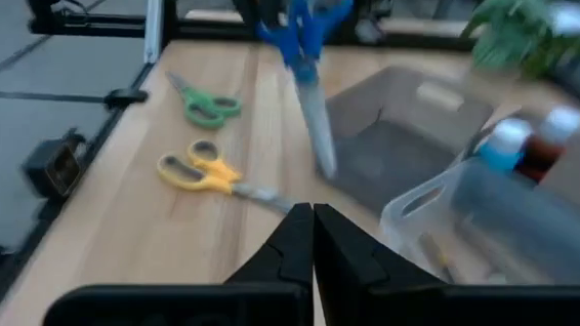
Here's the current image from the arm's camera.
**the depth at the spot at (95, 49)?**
250.3cm

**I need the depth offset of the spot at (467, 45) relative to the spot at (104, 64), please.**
-163.4cm

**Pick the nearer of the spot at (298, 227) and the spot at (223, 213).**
The spot at (298, 227)

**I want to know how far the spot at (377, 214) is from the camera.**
35.7cm

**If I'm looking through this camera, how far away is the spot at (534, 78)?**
62.6cm

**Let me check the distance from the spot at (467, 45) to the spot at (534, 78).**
14.0cm

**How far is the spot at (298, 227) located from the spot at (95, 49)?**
300.8cm

